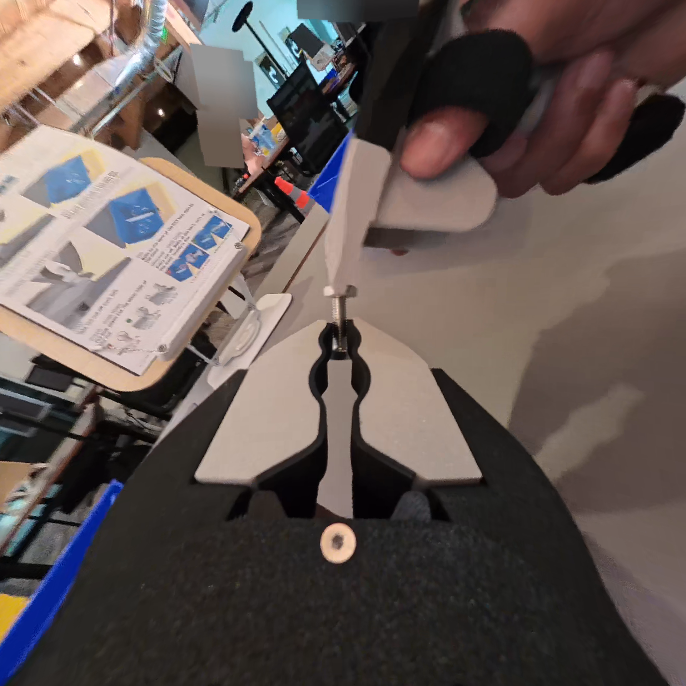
Out of the instruction sheet located at 111,252 and the white stand located at 256,326, the one further from the camera is the white stand.
The point at 156,47 lies at roughly 436.1 centimeters from the camera.
Measured point to point, the white stand located at 256,326 and the instruction sheet located at 111,252 are 24.3 centimeters apart.
